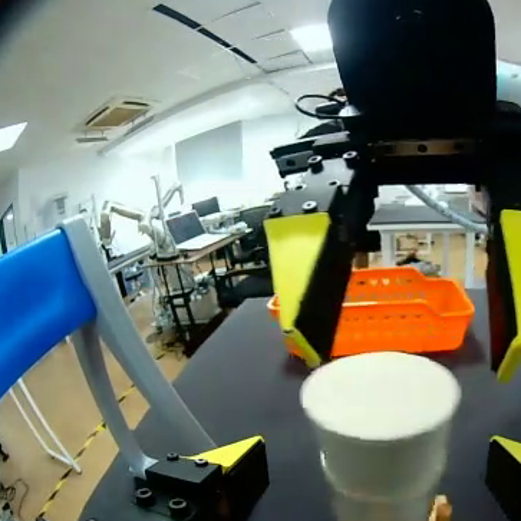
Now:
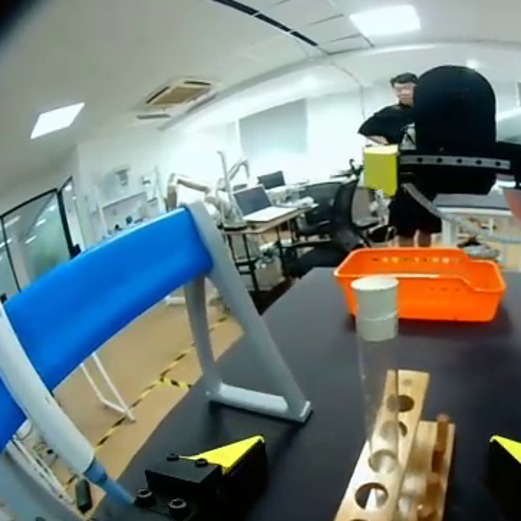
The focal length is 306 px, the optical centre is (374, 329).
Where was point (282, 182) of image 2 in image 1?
[216, 209]
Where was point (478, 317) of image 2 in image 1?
[445, 346]
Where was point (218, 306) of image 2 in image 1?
[156, 342]
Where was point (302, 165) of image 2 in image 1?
[236, 191]
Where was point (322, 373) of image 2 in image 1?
[263, 436]
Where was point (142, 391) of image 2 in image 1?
[86, 439]
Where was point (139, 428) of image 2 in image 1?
[86, 480]
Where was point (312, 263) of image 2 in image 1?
[247, 292]
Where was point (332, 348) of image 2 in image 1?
[272, 400]
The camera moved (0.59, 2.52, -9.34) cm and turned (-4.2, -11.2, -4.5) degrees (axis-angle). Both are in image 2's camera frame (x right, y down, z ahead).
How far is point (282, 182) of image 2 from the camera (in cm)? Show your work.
Same point in image 1: (216, 209)
Lens distortion: too large to triangulate
Estimated depth ≈ 516.0 cm
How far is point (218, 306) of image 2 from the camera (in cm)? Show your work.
Same point in image 1: (156, 342)
Lens distortion: too large to triangulate
Estimated depth ≈ 260.6 cm
